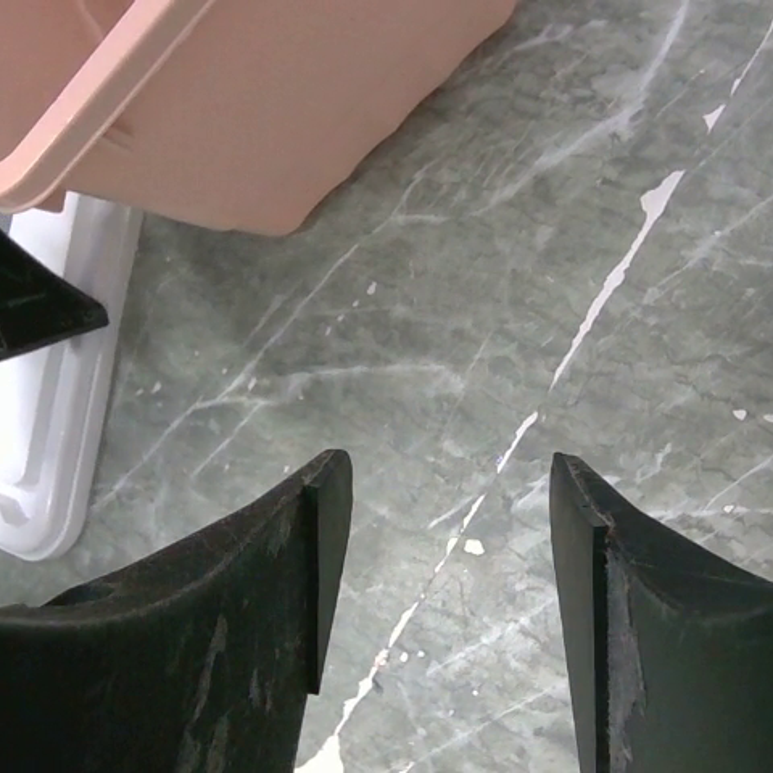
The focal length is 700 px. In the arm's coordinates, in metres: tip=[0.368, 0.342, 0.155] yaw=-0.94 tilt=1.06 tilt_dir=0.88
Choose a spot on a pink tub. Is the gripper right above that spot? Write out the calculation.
Pink tub: at (184, 97)
Spot straight below the gripper: (608, 475)
Offset right in the picture ≈ -0.111 m
Offset up in the picture ≈ 0.124 m
Picture right, in the arm's axes = (cos(yaw), sin(yaw)) = (cos(-0.94), sin(-0.94)) = (0.590, -0.808)
Picture up, in the arm's axes = (-sin(yaw), cos(yaw)) = (0.808, 0.590)
Move = offset right × picture right + offset up × picture up = -0.111 × (0.590, -0.808) + 0.124 × (0.808, 0.590) = (0.035, 0.163) m
New position = tip + move = (0.368, 0.342) + (0.035, 0.163) = (0.403, 0.505) m
Length of the move = √(0.035² + 0.163²) = 0.167 m
Lined up (within 0.02 m)? 0.167 ≥ 0.02, so no
